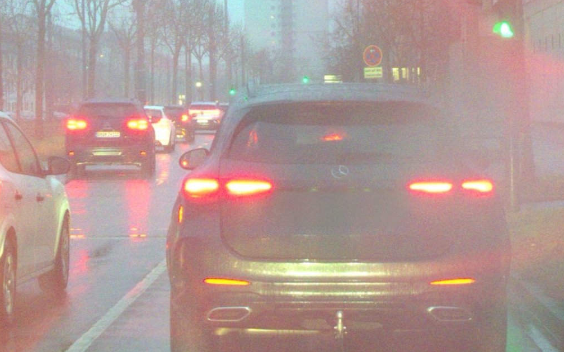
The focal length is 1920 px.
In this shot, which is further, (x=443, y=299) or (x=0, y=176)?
(x=0, y=176)

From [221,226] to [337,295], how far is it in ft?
2.20

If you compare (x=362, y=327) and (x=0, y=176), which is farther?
(x=0, y=176)

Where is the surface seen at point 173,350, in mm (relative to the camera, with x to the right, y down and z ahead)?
(-542, 863, 9610)

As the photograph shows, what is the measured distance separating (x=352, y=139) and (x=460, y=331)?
1092mm

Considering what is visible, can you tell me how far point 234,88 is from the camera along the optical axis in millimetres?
9576

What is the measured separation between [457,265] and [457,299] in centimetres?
17

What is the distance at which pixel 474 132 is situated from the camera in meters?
9.53

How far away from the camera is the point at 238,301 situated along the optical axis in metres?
9.56

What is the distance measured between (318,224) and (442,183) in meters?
0.65

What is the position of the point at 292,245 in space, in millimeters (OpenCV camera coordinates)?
(55, 343, 9535)

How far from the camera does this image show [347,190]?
376 inches

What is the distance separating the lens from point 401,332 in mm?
9574

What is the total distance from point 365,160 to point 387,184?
163mm

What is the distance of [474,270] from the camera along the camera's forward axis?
9547 mm

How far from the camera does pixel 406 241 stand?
31.5 ft

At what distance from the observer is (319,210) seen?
960 centimetres

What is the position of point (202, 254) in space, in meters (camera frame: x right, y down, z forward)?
(-0.39, 0.39, 9.60)

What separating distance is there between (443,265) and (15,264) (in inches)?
138

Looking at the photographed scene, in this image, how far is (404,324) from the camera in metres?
9.53

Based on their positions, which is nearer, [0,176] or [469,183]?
[469,183]
